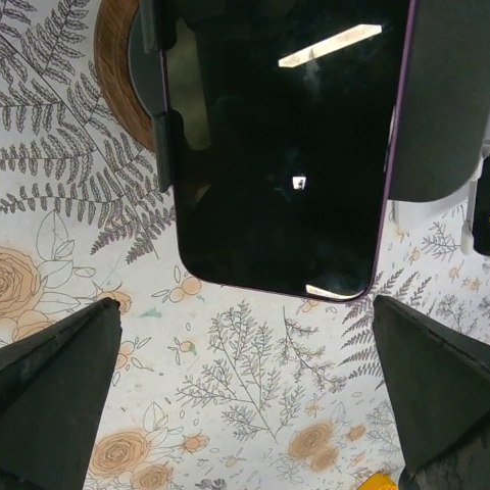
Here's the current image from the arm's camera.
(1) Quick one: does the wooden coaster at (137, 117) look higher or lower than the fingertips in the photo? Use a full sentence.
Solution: The wooden coaster at (137, 117) is higher in the photo.
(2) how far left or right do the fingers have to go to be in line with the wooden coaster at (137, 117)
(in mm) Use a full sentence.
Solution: Measured sideways from the fingers, the position of the wooden coaster at (137, 117) is 48 millimeters left.
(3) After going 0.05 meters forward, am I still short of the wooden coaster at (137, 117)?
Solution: yes
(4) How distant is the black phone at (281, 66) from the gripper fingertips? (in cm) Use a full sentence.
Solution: From the fingertips, the distance to the black phone at (281, 66) comes to 7.5 centimeters.
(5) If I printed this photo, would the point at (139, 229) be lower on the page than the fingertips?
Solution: No.
